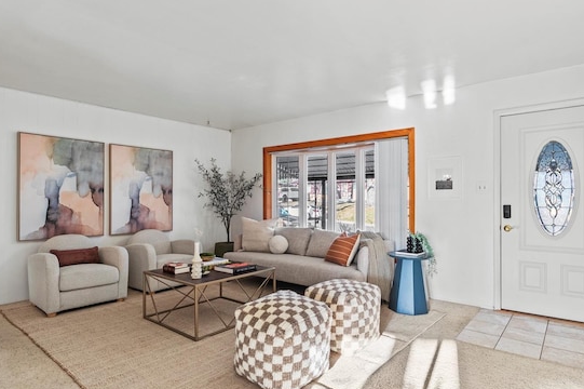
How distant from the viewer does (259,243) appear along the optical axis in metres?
5.21

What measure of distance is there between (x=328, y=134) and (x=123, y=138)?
2.90 m

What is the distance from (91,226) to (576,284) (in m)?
5.59

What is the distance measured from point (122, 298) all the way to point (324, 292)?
262 cm

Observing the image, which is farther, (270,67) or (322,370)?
(270,67)

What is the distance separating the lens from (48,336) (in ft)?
10.6

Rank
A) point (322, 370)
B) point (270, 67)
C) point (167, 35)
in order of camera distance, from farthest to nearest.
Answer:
1. point (270, 67)
2. point (167, 35)
3. point (322, 370)

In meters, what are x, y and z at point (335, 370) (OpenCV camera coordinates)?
(0.30, 1.22, 2.50)

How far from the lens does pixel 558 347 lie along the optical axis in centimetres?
281

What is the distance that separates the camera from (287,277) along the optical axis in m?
4.42

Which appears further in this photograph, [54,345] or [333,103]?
[333,103]

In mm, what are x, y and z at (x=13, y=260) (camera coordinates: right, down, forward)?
(-3175, 762, 4361)

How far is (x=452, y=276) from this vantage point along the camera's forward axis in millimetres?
4083

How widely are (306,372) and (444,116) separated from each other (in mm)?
3266

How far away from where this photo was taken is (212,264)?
12.7 ft

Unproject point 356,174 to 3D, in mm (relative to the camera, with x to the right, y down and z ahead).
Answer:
(945, -288, 5243)

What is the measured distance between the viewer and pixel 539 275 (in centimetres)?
355

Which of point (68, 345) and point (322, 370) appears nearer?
point (322, 370)

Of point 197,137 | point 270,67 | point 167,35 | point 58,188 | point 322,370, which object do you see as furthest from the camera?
point 197,137

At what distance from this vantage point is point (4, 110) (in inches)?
170

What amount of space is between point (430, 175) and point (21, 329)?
14.6ft

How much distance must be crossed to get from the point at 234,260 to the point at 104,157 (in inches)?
88.0

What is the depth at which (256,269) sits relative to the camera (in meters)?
3.77
